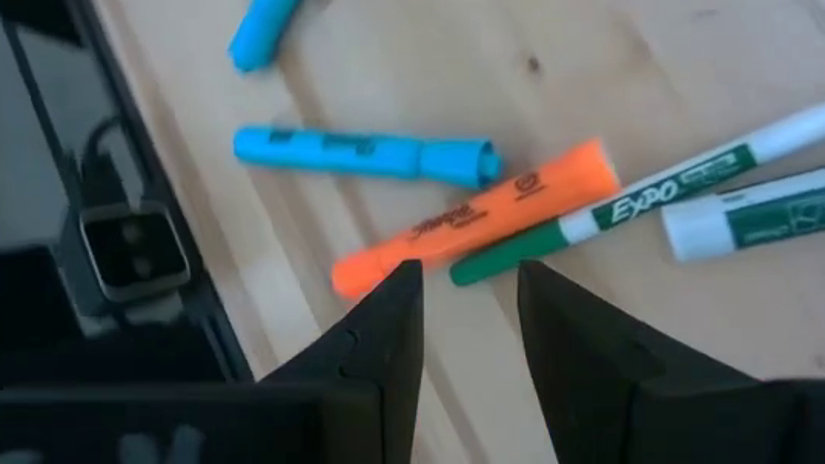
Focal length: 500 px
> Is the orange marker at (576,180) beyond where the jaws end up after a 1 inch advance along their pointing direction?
yes
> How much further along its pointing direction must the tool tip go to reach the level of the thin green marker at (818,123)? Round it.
4 centimeters
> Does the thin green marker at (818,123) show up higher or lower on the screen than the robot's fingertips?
higher
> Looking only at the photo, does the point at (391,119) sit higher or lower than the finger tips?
higher
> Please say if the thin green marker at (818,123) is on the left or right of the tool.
right
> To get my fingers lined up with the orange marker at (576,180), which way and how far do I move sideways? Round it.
4 centimeters right
